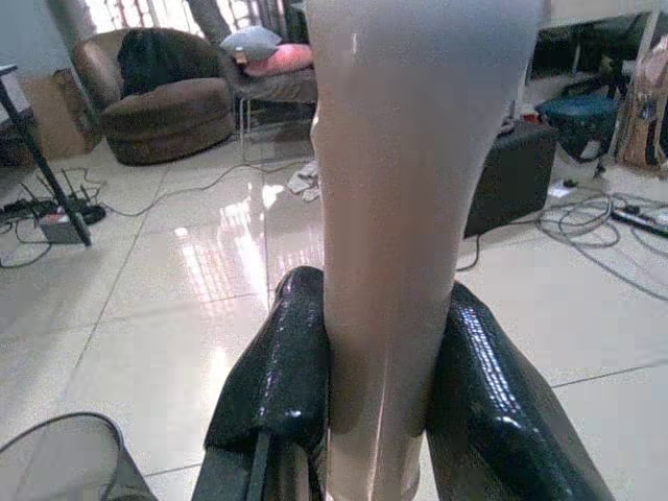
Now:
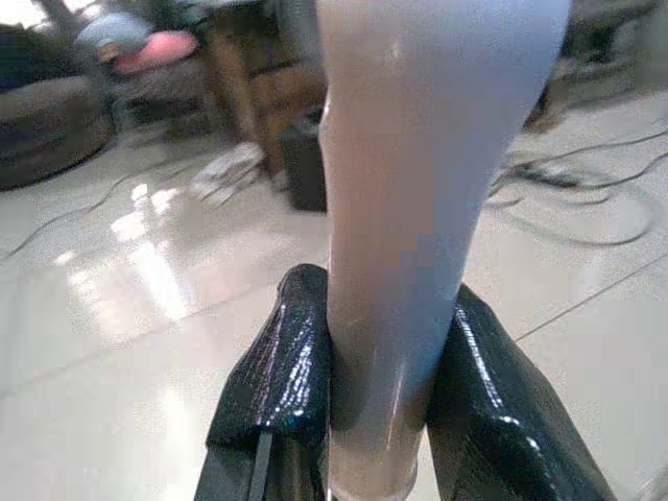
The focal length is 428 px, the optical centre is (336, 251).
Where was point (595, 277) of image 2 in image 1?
out of view
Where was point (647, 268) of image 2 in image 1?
out of view
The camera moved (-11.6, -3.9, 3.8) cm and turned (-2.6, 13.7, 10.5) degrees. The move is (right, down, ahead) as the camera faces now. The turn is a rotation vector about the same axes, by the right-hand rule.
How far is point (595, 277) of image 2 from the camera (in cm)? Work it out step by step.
Same point in image 1: out of view, so can't triangulate
Estimated depth: about 105.2 cm
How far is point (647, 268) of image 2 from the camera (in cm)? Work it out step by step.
Same point in image 1: out of view, so can't triangulate
Estimated depth: about 105.1 cm
